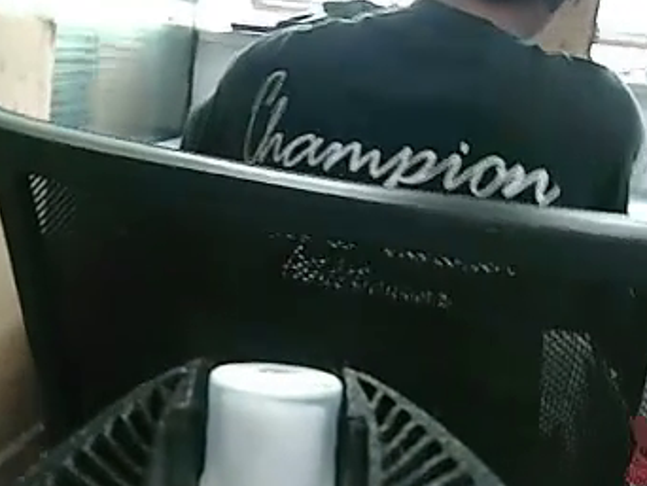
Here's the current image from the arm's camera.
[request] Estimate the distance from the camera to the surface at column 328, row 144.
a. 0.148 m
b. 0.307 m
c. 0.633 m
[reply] c
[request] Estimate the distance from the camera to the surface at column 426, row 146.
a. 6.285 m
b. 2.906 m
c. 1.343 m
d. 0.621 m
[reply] d
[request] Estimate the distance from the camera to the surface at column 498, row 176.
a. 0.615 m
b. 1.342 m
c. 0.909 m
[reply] a
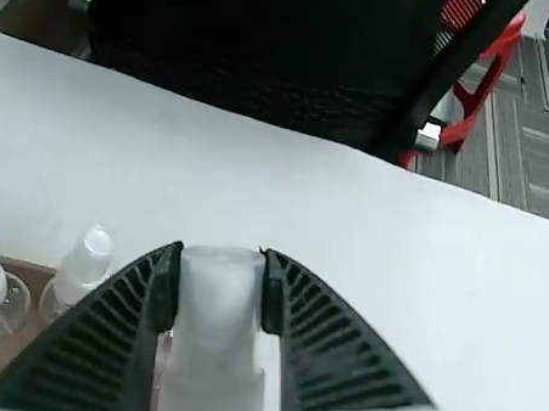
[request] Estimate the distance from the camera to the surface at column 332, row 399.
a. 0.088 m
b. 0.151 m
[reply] a
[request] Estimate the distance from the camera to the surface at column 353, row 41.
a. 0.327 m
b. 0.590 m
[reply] b
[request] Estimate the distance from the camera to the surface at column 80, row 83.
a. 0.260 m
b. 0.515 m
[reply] b
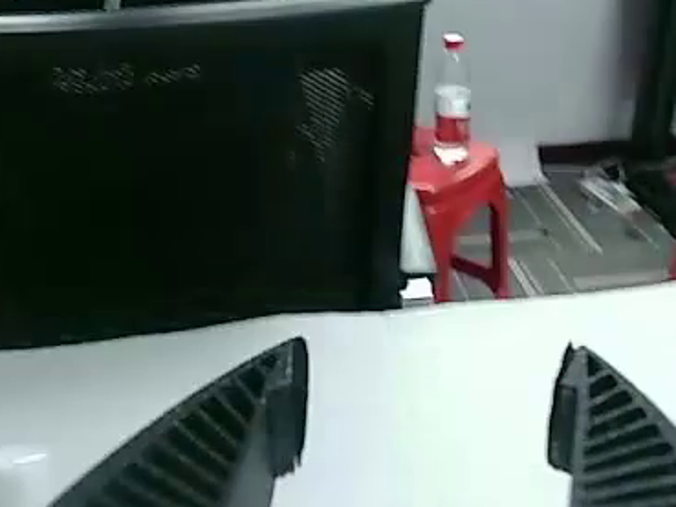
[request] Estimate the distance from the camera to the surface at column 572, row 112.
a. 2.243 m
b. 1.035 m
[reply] a
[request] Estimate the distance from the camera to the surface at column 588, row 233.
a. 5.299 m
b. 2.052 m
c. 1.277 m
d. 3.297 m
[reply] b
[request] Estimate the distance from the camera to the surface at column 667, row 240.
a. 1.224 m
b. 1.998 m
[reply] b
